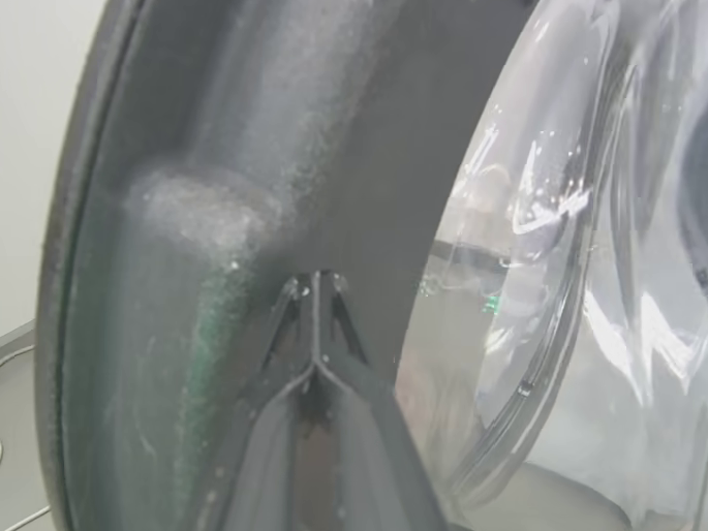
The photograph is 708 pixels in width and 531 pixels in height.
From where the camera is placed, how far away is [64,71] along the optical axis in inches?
28.20

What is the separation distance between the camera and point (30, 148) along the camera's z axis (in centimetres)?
73.4

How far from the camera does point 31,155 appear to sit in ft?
2.42

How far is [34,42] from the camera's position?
0.68 m

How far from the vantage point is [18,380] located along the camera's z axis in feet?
2.81

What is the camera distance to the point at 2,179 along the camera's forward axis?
726mm
